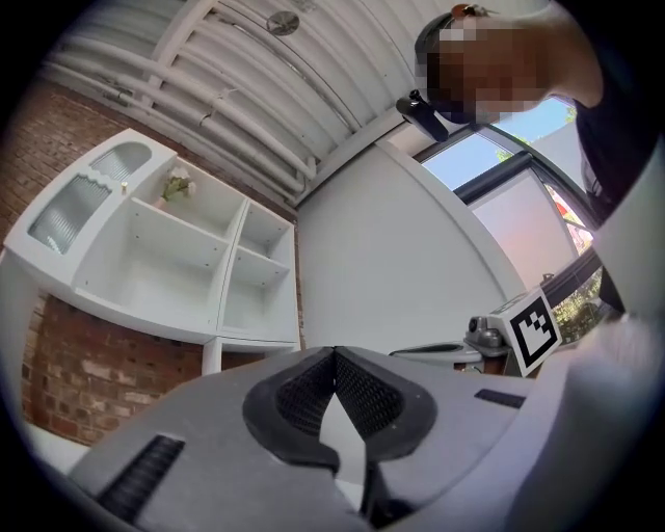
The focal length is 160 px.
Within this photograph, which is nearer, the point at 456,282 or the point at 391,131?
the point at 456,282

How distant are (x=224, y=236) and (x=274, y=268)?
342mm

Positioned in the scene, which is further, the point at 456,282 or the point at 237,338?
the point at 456,282

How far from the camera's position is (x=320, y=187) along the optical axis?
1.751m

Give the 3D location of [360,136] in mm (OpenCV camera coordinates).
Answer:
(275, -1327, 1333)

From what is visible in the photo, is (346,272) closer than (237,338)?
No

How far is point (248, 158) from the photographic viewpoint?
1109 mm

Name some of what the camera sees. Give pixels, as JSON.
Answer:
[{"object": "ribbed ceiling", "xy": [261, 94]}]

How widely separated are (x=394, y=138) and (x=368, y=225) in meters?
1.044

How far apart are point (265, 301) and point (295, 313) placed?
0.257m

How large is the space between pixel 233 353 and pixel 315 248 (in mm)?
975

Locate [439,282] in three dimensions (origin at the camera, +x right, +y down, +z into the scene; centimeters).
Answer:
(49.4, 7.8, 65.0)

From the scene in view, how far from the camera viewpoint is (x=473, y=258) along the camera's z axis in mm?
577

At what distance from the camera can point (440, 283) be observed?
646mm

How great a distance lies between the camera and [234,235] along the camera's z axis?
57.7 cm

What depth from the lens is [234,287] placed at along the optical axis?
729mm

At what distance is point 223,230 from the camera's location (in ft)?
2.634

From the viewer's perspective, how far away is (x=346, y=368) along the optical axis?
3.47 inches
